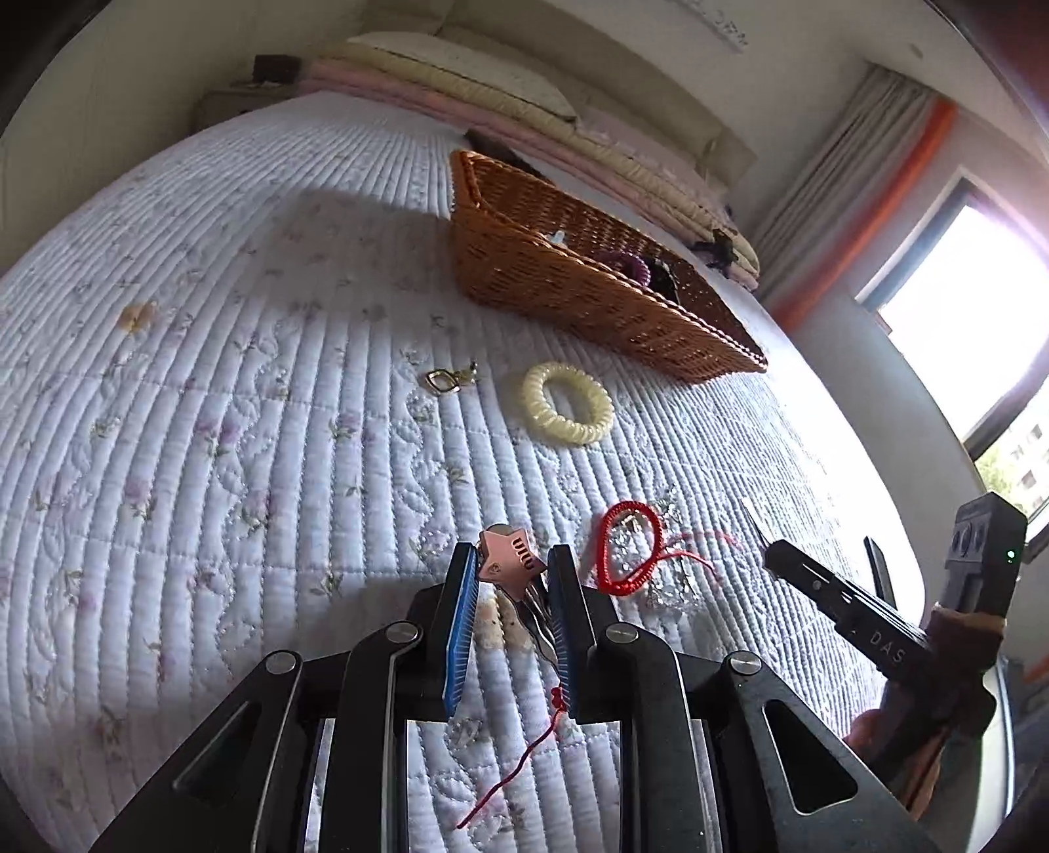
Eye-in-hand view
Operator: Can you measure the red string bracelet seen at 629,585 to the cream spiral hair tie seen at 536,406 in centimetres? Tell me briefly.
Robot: Around 9.5 cm.
